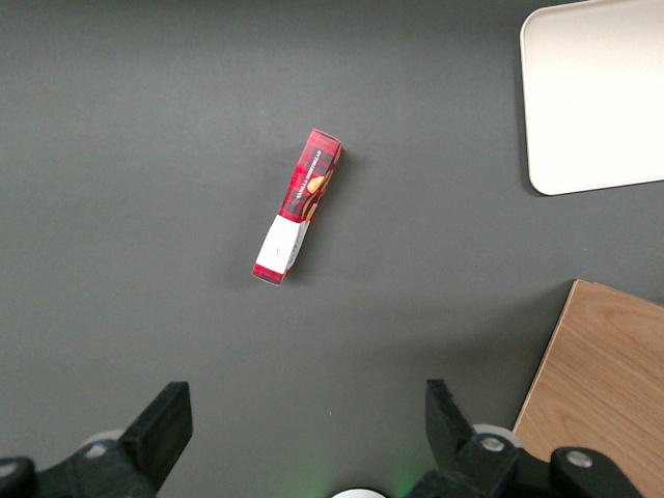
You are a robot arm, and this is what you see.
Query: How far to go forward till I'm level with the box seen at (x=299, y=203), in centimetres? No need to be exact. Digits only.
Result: 38
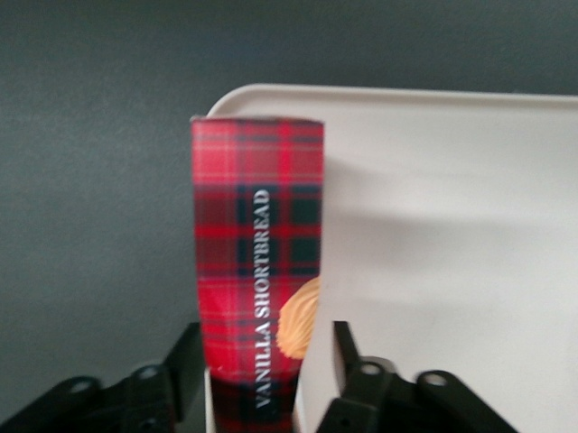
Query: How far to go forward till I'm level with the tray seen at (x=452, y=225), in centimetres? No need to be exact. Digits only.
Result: 7
